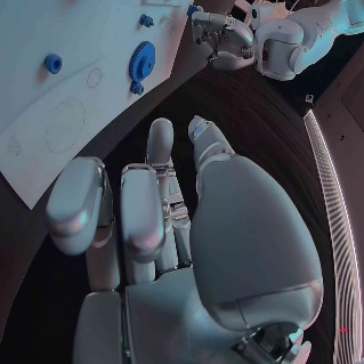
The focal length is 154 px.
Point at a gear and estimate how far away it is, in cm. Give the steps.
Position in the image: (143, 57)
Edge pixels: (130, 90), (151, 42)
Size in pixels = √((151 − 130)² + (90 − 42)²) = 52 px
Real size ≈ 7.9 cm
Depth = focal length × real size ÷ size in pixels = 154 × 7.9 ÷ 52 = 23.4 cm
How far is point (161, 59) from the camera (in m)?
0.299
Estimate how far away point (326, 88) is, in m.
2.193
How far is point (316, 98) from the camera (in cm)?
226.3
